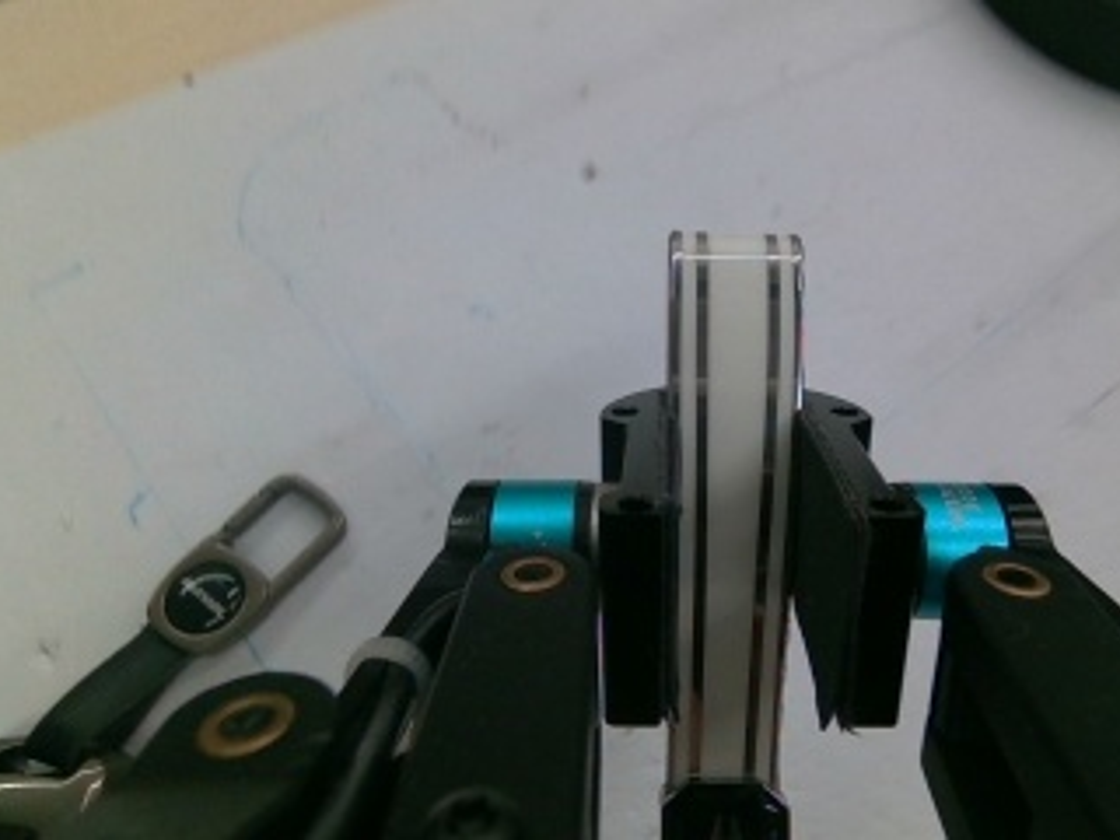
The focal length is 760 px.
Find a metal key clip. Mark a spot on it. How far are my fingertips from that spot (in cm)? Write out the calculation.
Where the fingertips would meet: pixel (719, 470), depth ≈ 11.4 cm
Metal key clip: pixel (215, 600), depth ≈ 16.1 cm
Ahead = object depth - fingertip depth = 16.1 - 11.4 = 4.7 cm
Right of the fingertips ≈ -10.3 cm
Down from the fingertips ≈ 3.1 cm
Straight-line distance = √(ahead² + right² + down²) = √(4.7² + (-10.3)² + 3.1²) = 11.7 cm
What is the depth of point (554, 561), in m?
0.071
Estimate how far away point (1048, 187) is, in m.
0.257
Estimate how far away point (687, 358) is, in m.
0.091
